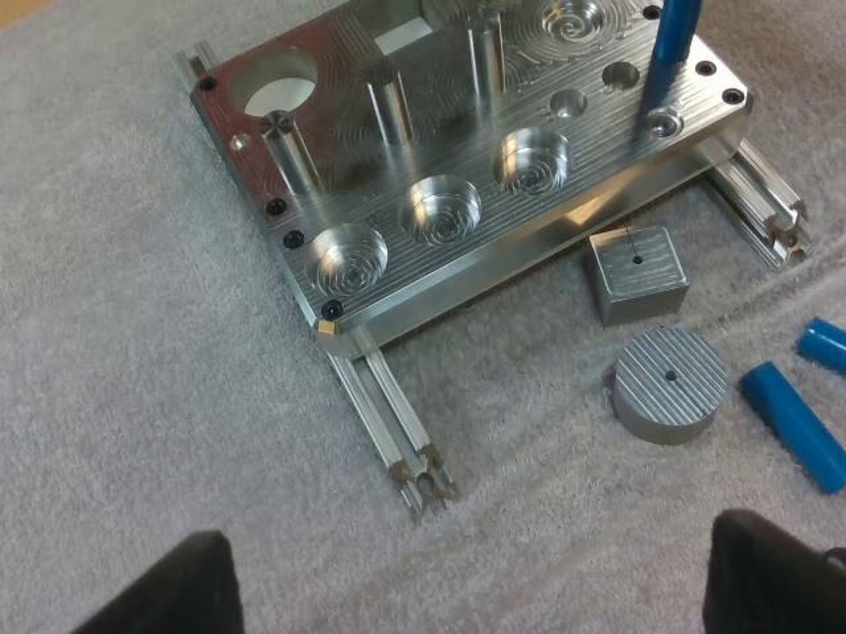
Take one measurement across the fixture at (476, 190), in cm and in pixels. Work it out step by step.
True size ≈ 24.4 cm
Edges: (290, 288), (722, 62)
Size in the image = √((722 − 290)² + (288 − 62)²) = 488 px
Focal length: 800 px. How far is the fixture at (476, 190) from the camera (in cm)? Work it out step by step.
Distance = focal length × true size / size in the image = 800 × 24.4 / 488 = 40.0 cm
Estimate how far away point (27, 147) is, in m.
0.516
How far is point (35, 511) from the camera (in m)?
0.410
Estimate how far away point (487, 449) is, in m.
0.396
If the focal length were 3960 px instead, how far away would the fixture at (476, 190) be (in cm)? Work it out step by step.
Distance = focal length × true size / size in the image = 3960 × 24.4 / 488 = 198.0 cm
